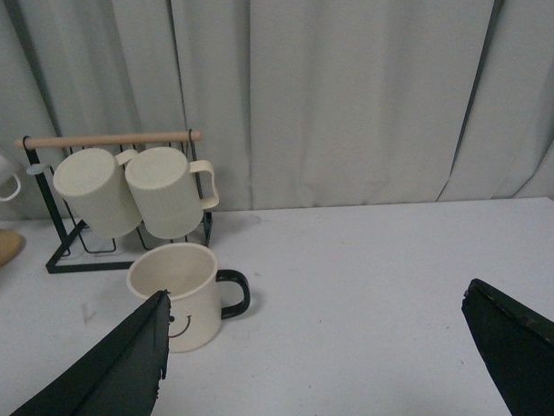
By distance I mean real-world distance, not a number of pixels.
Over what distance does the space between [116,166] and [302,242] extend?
0.289m

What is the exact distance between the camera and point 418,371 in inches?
14.44

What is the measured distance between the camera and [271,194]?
63.4cm

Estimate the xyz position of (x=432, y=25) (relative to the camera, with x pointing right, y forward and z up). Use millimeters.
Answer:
(206, 478, 240)

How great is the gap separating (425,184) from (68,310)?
58.1cm

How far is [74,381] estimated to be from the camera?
66mm

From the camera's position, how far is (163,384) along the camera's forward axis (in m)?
0.359

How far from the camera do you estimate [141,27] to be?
45.3 cm

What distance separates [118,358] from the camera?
2.82 inches

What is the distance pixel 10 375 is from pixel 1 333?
0.241ft

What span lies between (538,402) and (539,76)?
0.587m

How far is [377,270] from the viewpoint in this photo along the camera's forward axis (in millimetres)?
507

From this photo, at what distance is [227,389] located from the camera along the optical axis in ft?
1.161

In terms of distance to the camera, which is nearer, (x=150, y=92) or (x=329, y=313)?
(x=329, y=313)

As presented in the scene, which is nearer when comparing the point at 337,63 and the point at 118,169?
the point at 118,169

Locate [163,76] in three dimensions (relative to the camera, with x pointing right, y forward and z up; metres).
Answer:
(-0.154, 0.491, 0.179)

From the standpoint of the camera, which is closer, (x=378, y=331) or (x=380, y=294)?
(x=378, y=331)
